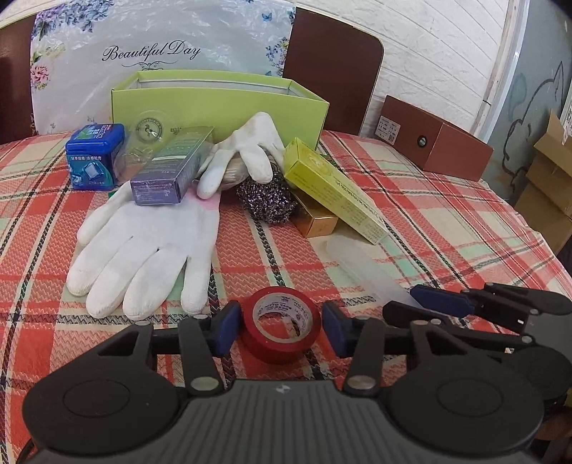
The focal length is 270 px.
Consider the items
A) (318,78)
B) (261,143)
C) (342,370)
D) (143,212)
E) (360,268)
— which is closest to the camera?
(342,370)

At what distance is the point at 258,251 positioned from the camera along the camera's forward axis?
21.1cm

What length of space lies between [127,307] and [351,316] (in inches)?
5.85

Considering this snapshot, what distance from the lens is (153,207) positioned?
0.19 meters

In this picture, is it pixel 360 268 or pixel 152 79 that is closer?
pixel 360 268

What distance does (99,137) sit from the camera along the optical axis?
7.66 inches

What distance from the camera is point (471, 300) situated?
15.7 cm

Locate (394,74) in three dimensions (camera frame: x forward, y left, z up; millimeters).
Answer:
(494, -265, 394)

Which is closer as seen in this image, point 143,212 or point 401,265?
point 143,212

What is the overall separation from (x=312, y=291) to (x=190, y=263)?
90 mm

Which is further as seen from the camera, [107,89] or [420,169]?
[420,169]

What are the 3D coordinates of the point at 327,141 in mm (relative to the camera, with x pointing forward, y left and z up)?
(441, -79, 177)

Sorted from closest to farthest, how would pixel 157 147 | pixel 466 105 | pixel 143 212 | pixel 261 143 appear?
pixel 143 212
pixel 261 143
pixel 157 147
pixel 466 105

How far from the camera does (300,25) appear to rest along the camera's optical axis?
35.9cm

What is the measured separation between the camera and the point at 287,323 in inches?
6.35

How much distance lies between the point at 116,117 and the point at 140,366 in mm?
298

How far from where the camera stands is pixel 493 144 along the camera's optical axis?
29.09 inches

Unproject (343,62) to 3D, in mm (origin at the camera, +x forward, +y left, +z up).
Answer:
(429, -120, 354)

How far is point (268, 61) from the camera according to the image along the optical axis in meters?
0.39

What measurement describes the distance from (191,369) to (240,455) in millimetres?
34

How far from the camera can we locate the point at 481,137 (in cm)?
67.9

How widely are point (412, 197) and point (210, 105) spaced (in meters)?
0.32

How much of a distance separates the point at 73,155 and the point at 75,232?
0.264 ft
